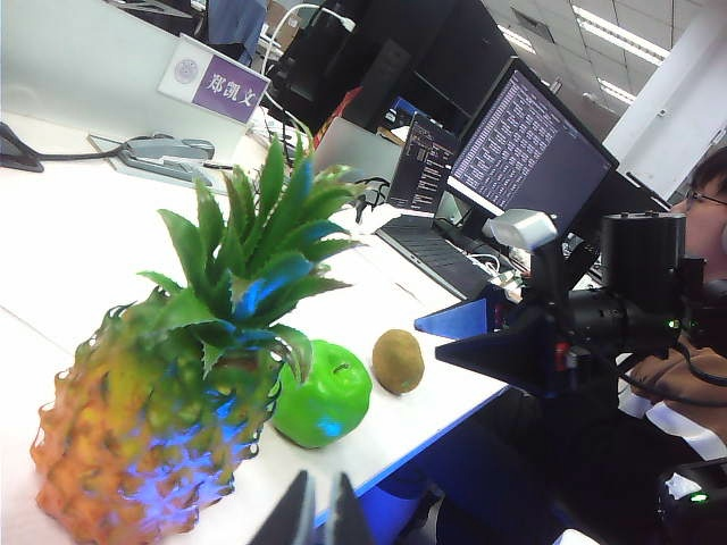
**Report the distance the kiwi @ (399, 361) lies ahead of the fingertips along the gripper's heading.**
Looks like 36.1 cm.

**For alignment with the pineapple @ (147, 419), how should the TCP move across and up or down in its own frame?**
Move 8.5 cm left and 7.7 cm down.

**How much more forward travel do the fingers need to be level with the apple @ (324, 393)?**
Close to 22.6 cm.

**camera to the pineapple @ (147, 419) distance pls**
It's 21.3 cm away.

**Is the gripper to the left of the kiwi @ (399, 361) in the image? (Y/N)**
Y.

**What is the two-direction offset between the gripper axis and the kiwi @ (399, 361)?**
The gripper should go 3.3 cm right and 26.1 cm down.

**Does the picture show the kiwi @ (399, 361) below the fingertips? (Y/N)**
N.

